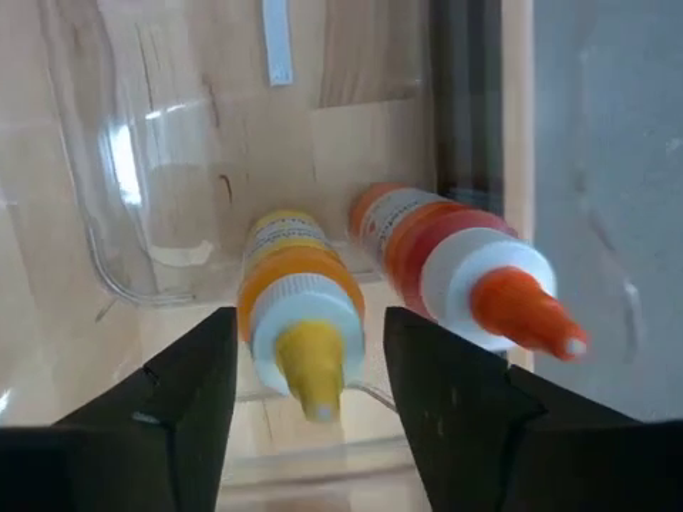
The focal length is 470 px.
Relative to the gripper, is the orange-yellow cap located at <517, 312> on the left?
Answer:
nope
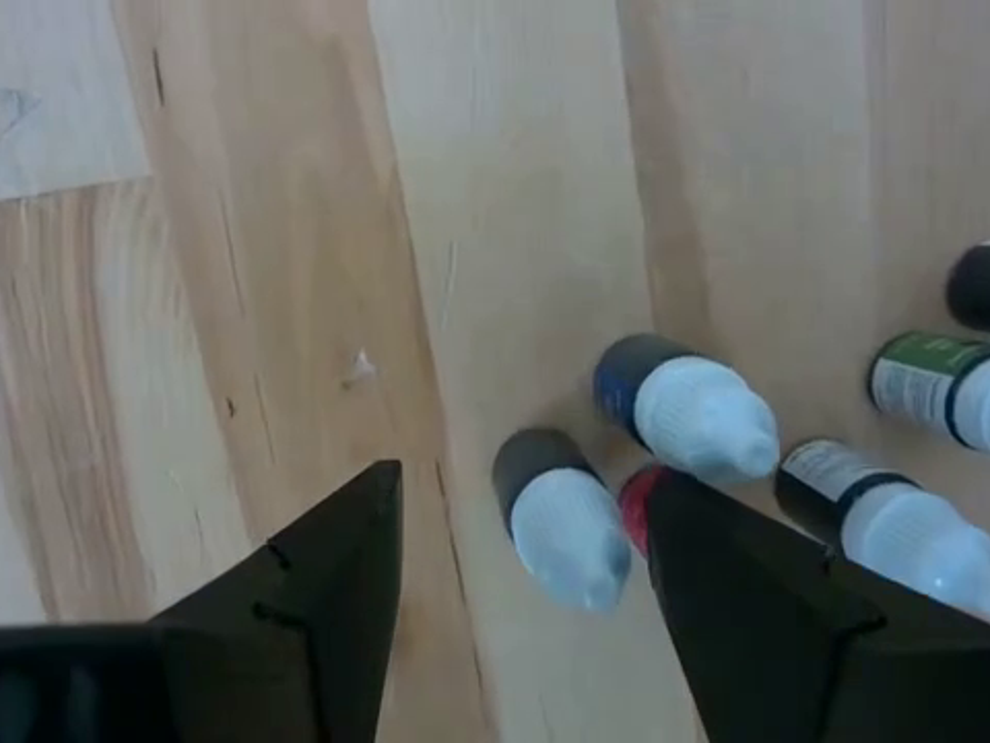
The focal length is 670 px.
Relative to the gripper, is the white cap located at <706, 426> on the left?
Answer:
nope
